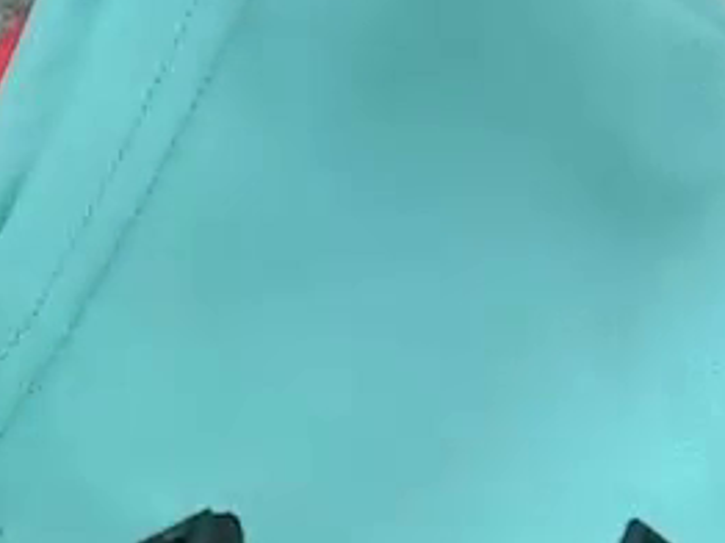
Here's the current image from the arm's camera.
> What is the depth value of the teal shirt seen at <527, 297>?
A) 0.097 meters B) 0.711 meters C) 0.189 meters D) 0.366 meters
C)
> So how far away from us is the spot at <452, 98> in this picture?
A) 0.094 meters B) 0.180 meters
B)
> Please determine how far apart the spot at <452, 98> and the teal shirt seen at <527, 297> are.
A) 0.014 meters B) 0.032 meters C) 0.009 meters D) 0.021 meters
B)
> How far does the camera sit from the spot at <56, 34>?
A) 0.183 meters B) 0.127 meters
A)
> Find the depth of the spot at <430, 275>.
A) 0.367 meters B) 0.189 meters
B)
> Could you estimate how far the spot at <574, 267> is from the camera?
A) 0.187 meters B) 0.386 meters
A)
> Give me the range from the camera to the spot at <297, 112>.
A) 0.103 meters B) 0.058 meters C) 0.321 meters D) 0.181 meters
D)
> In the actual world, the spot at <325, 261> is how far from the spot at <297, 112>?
0.023 meters.
